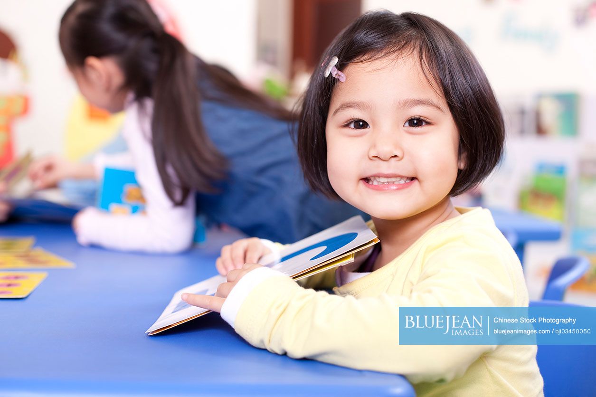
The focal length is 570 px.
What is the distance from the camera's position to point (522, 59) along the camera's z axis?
2291 mm

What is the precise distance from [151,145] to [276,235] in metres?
0.30

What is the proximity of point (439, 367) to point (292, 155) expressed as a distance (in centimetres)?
75

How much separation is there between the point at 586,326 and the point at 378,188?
31 centimetres

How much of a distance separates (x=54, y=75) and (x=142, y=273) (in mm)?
1394

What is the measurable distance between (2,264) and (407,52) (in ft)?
2.31

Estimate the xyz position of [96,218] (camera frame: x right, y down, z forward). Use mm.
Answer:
(-391, 39, 1111)

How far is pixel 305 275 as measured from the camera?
1.87ft

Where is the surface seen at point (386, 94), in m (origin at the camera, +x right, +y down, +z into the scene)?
(0.09, -0.11, 0.61)

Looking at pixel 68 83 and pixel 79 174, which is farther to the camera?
pixel 68 83

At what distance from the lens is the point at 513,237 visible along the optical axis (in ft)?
3.76

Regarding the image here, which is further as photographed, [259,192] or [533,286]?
[533,286]

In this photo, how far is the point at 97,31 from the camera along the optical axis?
3.76 ft

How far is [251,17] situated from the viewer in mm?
2393

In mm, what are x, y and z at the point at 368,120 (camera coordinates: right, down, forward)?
(77, -85, 631)

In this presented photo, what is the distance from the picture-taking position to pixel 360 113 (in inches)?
25.0

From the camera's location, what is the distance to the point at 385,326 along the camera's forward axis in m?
0.47

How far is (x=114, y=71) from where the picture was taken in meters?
1.18

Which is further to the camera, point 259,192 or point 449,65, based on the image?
point 259,192

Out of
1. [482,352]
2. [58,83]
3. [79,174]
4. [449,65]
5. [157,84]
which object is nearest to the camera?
[482,352]

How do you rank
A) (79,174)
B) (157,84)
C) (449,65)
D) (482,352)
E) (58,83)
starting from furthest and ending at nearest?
(58,83), (79,174), (157,84), (449,65), (482,352)

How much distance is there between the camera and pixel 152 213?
1.09 meters

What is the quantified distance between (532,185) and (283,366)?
2.12 metres
